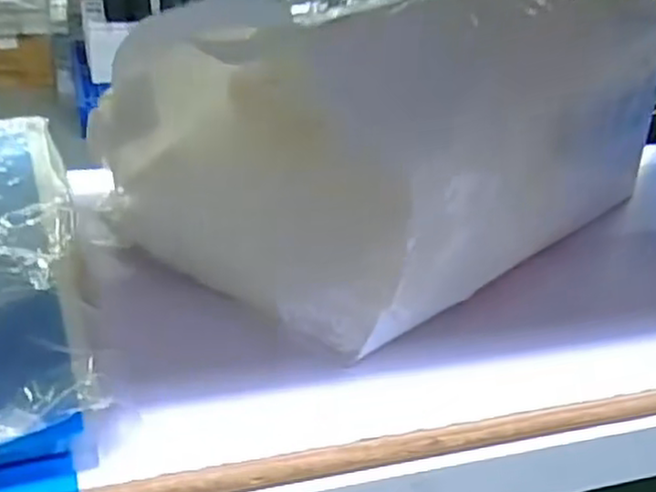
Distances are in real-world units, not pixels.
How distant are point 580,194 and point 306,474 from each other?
0.27 m

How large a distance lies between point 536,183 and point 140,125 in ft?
0.75

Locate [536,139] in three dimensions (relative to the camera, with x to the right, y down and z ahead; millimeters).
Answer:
(109, -55, 373)

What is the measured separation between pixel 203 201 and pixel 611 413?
23.6cm

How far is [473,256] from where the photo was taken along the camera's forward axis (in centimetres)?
36.5

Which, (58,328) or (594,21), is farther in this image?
(594,21)

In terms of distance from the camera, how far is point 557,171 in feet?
1.33

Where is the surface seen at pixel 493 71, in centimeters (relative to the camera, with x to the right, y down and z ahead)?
(7.5, -7.8, 32.8)

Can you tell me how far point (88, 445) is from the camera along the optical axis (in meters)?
0.27

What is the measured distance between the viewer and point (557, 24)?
13.82 inches

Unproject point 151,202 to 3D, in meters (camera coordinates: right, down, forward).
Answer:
(-0.099, -0.024, 0.400)

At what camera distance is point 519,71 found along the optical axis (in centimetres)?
34.3

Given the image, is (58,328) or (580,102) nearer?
(58,328)

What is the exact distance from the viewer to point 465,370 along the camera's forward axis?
380 mm

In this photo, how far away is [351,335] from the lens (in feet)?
1.07

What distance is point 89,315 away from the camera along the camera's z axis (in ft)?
1.08

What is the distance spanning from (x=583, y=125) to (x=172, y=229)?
0.24 meters

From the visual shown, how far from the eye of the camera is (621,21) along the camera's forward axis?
40.0 centimetres

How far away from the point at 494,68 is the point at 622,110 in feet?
0.55

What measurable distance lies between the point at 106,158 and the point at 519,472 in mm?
285
